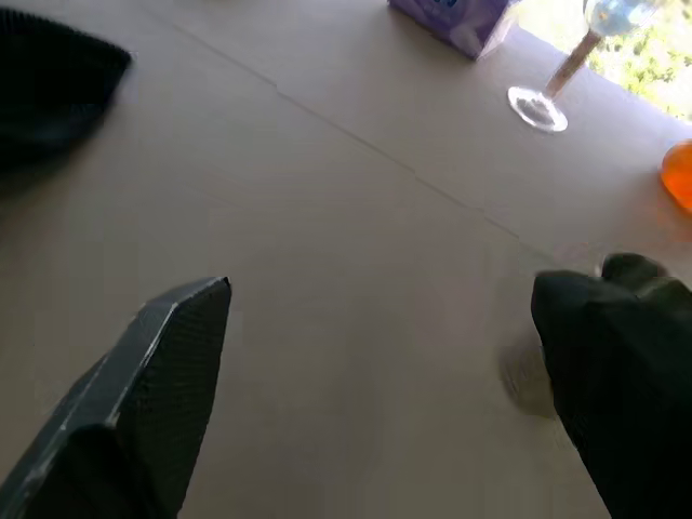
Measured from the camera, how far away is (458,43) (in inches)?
19.18

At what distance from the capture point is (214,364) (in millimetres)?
89

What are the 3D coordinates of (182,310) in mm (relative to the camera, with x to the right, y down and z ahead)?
(-28, 9, 74)

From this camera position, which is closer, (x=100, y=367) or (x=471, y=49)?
(x=100, y=367)

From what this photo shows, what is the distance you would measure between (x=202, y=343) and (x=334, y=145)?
0.833 ft

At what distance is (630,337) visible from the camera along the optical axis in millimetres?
64

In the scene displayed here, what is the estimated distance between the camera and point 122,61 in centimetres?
28.3

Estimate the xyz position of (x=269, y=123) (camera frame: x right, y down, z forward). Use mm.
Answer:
(-50, -97, 305)

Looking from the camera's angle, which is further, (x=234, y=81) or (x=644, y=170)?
(x=644, y=170)

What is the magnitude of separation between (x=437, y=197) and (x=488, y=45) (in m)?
0.282

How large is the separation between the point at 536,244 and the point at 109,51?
0.332 metres

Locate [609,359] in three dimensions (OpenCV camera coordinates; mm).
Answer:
(44, 16, 69)

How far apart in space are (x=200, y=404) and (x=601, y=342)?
72 millimetres

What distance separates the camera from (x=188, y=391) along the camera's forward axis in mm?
75

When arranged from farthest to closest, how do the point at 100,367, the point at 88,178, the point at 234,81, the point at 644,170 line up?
the point at 644,170, the point at 234,81, the point at 88,178, the point at 100,367

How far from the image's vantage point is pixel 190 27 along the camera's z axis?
339 mm

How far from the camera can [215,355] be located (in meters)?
0.090

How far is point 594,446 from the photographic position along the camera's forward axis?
0.241 feet

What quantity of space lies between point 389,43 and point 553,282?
1.398 feet

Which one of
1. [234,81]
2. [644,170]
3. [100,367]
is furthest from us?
[644,170]

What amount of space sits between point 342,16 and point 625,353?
0.464m

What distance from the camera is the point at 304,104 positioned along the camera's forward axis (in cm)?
33.1
